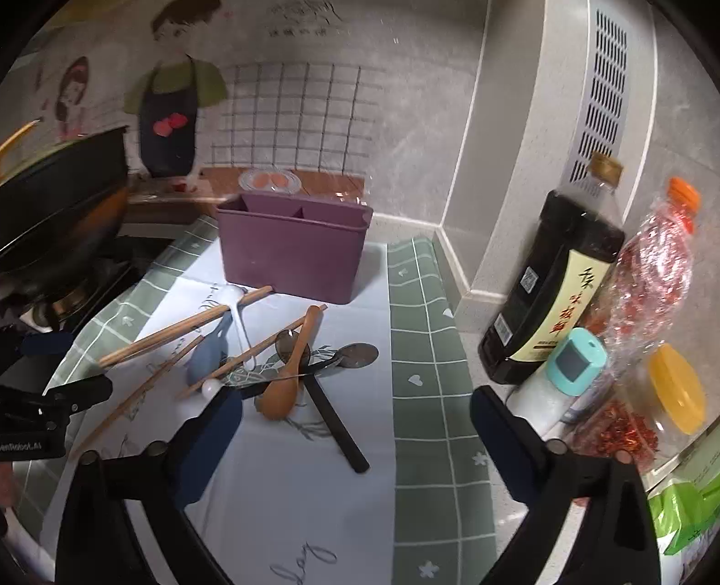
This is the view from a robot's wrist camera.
Prompt: The spot at pixel 519,390 or the spot at pixel 281,312: which one is nearer the camera?
Response: the spot at pixel 519,390

Prompt: Quick one: depth of the spot at pixel 450,279? [millimeters]
Response: approx. 369 millimeters

Prompt: Estimate, in the real 3D scene, the distance from the spot at pixel 591,371 to the spot at pixel 519,390. [millimeters]
Response: approx. 88 millimeters

Prompt: Straight-line distance, the spot at pixel 563,322 to the spot at pixel 472,353? [millimeters]
Response: approx. 124 millimeters

Prompt: Give me the depth of the spot at pixel 563,322. [millimeters]
Response: approx. 227 millimeters

Prompt: Guess how far the spot at pixel 591,371 is from the lens. [millimeters]
Response: approx. 167 millimeters

Prompt: What's the distance from my viewpoint to the spot at pixel 261,251? [millimeters]
Response: approx. 322 millimeters

Prompt: Check whether the distance from the camera to the spot at pixel 472,353 exceeds 600 millimeters. True or false?
Response: false

